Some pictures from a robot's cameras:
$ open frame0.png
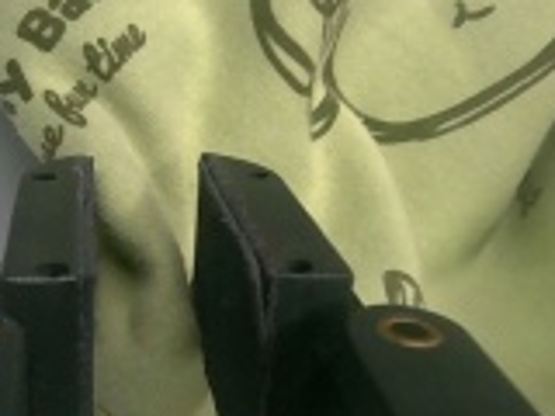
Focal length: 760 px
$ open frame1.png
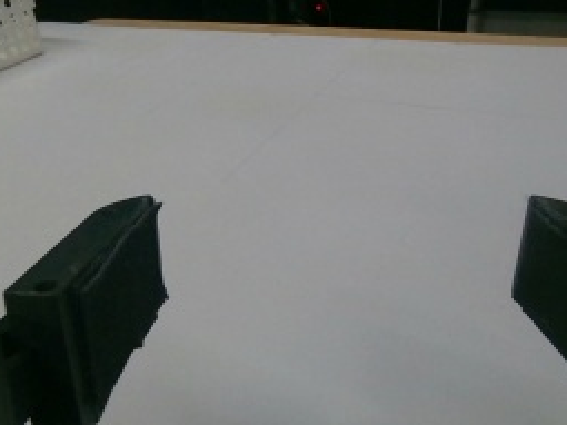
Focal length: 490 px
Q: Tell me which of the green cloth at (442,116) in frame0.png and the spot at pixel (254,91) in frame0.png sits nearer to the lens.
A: The spot at pixel (254,91) in frame0.png.
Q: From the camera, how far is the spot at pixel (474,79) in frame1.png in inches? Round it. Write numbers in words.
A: Fifteen inches.
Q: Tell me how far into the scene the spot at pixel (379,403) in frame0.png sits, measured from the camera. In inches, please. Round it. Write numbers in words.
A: Three inches.
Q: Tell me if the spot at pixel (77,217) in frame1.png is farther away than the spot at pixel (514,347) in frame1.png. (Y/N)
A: Y.
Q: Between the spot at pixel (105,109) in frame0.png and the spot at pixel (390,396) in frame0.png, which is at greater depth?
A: The spot at pixel (105,109) in frame0.png.
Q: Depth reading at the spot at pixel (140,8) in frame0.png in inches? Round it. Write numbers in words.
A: Five inches.
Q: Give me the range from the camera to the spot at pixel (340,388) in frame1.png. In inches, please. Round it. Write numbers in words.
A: Seven inches.
